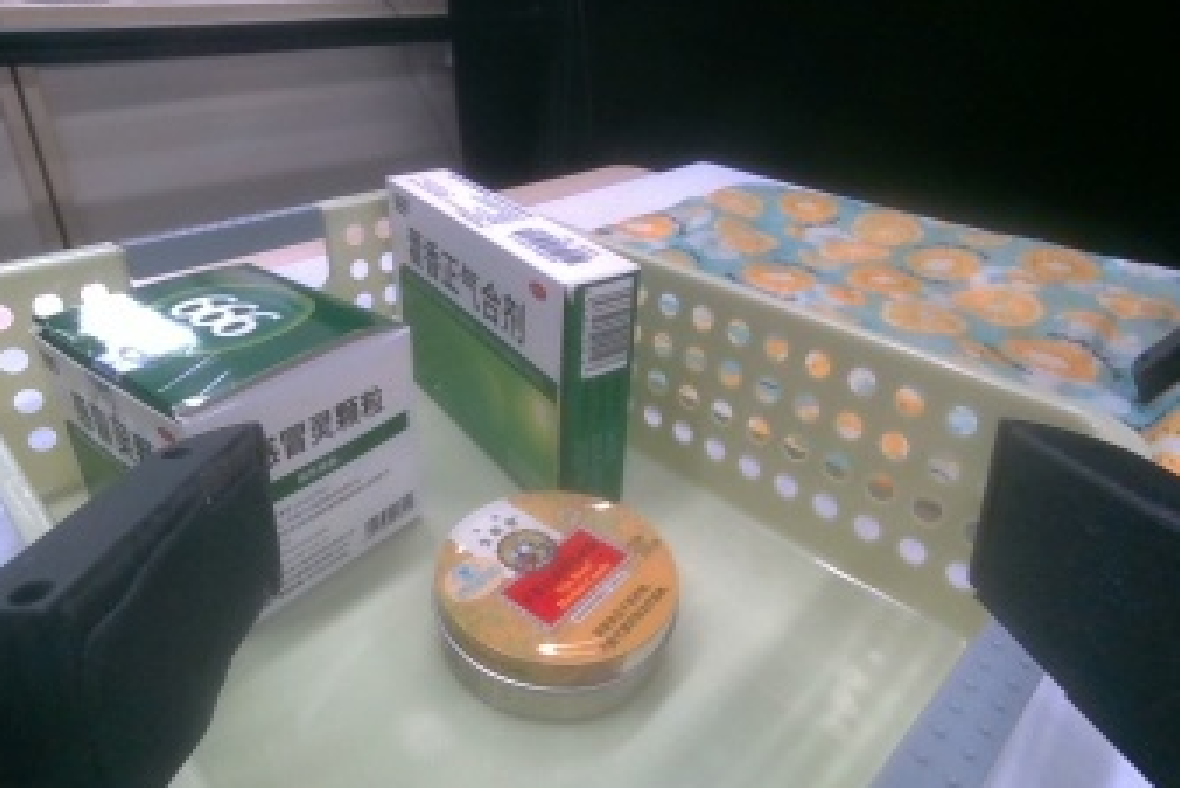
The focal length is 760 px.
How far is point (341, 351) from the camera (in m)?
0.219
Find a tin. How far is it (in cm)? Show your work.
Position in the image: (558, 600)
Edge pixels: (435, 605), (677, 605)
Apparent size = 677 - 435 = 242 px
Actual size: about 6.7 cm
Distance from the camera = focal length * actual size / apparent size = 760 * 6.7 / 242 = 21.0 cm
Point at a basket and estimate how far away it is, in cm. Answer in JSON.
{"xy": [786, 457], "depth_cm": 26.0}
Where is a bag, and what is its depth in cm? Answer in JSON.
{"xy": [929, 281], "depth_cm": 47.6}
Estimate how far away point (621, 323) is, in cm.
24.4
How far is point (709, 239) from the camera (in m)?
0.532
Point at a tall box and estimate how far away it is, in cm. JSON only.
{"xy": [516, 327], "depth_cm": 25.7}
